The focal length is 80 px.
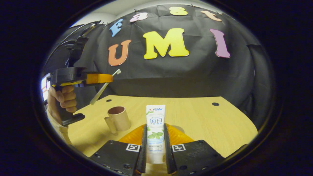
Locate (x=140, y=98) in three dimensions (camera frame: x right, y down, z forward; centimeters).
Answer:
(-13.5, 8.3, 62.4)

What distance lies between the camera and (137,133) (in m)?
0.099

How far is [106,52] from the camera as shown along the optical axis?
2.270 ft

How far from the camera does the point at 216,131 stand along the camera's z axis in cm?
20.2

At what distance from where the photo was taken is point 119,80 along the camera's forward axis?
26.45 inches

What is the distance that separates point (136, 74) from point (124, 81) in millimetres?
139

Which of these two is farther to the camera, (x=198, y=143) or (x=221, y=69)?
(x=221, y=69)

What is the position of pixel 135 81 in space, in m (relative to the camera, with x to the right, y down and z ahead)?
(-0.182, -0.085, 0.637)

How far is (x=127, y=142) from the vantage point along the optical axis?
0.234 feet

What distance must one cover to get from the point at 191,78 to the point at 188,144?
0.532 metres

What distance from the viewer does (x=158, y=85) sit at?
602mm

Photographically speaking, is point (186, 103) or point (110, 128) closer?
point (110, 128)

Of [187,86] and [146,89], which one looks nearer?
[187,86]

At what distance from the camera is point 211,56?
1.349ft

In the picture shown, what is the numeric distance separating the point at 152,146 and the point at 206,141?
0.225 m

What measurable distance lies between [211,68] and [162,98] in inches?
18.17

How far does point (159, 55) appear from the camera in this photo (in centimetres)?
55.6
